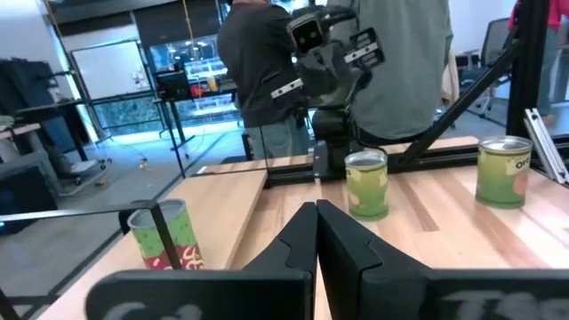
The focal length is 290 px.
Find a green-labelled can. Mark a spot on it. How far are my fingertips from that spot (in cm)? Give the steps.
Where the fingertips would meet: pixel (313, 213), depth ≈ 11.0 cm
Green-labelled can: pixel (504, 150), depth ≈ 42.5 cm
Ahead = object depth − fingertip depth = 42.5 − 11.0 = 31.5 cm
Right of the fingertips ≈ 31.4 cm
Down from the fingertips ≈ -3.7 cm
Total distance = √(ahead² + right² + down²) = √(31.5² + 31.4² + (-3.7)²) = 44.6 cm
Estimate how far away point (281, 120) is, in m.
1.229
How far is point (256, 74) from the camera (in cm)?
122.0
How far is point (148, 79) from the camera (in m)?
3.745
